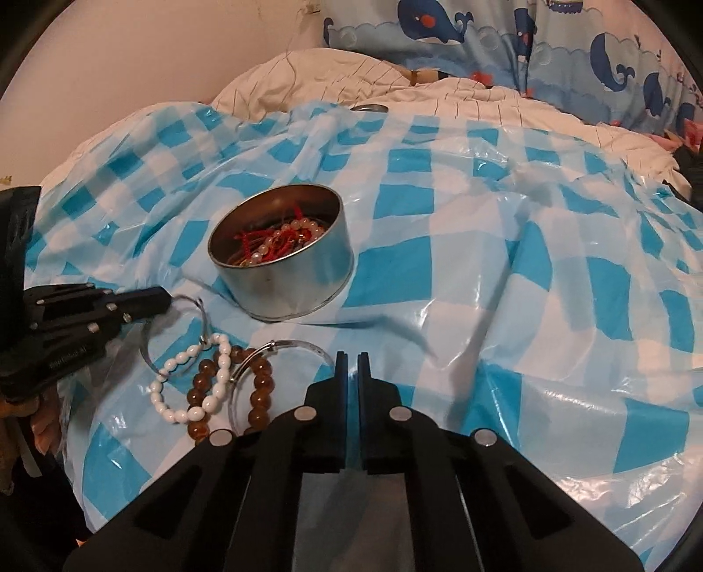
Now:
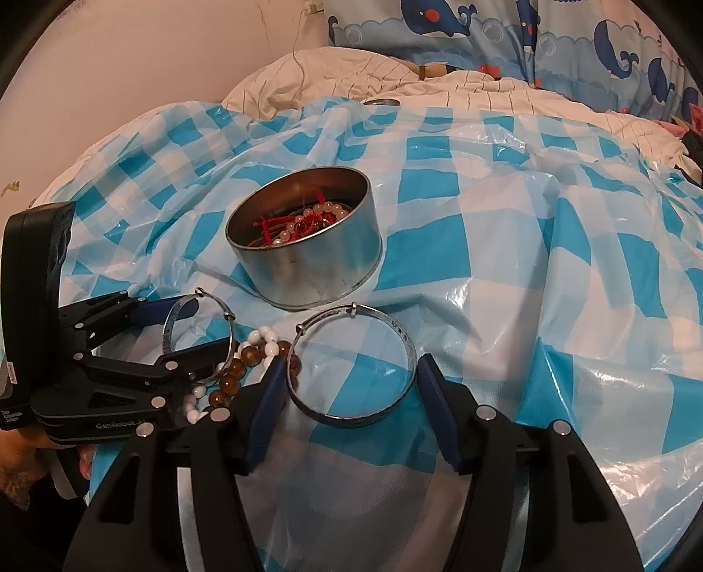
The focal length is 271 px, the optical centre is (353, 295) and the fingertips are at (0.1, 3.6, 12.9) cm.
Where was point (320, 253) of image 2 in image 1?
[293, 272]
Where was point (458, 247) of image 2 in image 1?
[423, 268]
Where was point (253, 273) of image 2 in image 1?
[232, 286]
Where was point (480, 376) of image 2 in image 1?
[434, 391]
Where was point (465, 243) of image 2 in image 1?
[431, 265]
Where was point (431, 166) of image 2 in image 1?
[409, 180]
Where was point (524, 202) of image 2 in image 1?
[494, 224]
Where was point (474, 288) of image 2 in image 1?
[434, 309]
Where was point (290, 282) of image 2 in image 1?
[266, 297]
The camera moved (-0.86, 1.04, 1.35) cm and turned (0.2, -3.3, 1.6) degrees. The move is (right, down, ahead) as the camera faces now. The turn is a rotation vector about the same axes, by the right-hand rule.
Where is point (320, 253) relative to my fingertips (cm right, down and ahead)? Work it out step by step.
Match in image 1: (293, 272)
Lens distortion: small
Without the rotation = (293, 272) rotated by (-0.2, 3.3, -1.6) degrees = (309, 275)
Shift in y = 275 - 253 = 22 px
Pixels from centre = 275 - 295 = -20 px
Depth = (focal length × move down - pixels from centre × move ahead) / shift = (271 × 1.04 - (-20) × 1.35) / 22 = (281.84 - (-27)) / 22 = 308.84 / 22 = 14.0 cm
Right of the camera = (x - centre x) × depth / focal length = (320 - 353) × 14.0 / 271 = -1.7 cm
Down from the camera = (y - centre y) × depth / focal length = (253 - 295) × 14.0 / 271 = -2.2 cm
Offset = (right, down, depth) - fingertips = (-1.7, -2.2, 14.0) - (0.1, 3.6, 12.9) = (-1.8, -5.8, 1.1) cm
Between the fingers? no
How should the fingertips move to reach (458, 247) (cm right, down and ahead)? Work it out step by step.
Match in image 1: (423, 268)
Lens distortion: too large to triangulate
Estimated depth ≈ 14.7 cm
Right of the camera ≈ 6.1 cm
Down from the camera ≈ -2.8 cm
Offset = (right, down, depth) - fingertips = (6.1, -2.8, 14.7) - (0.1, 3.6, 12.9) = (6.0, -6.4, 1.8) cm
Between the fingers? no
